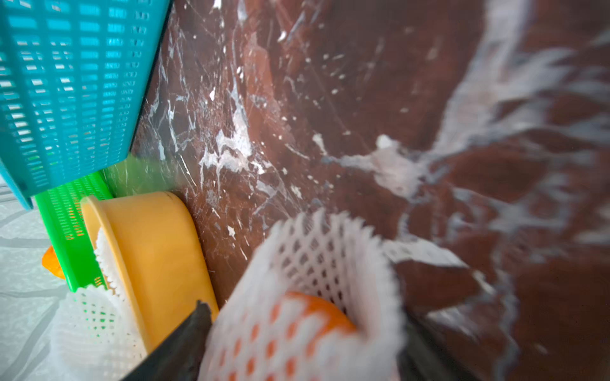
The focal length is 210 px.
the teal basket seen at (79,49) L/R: left
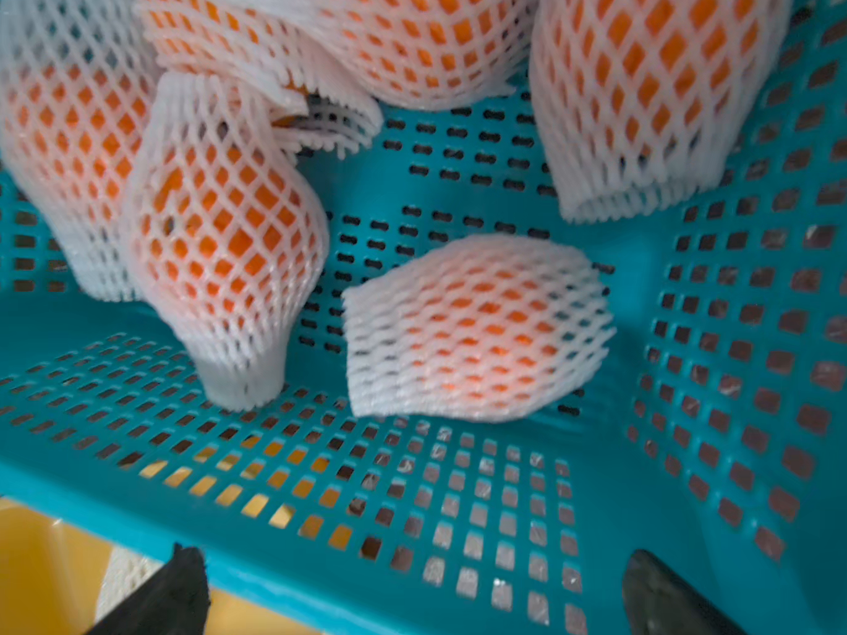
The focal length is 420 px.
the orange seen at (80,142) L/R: left
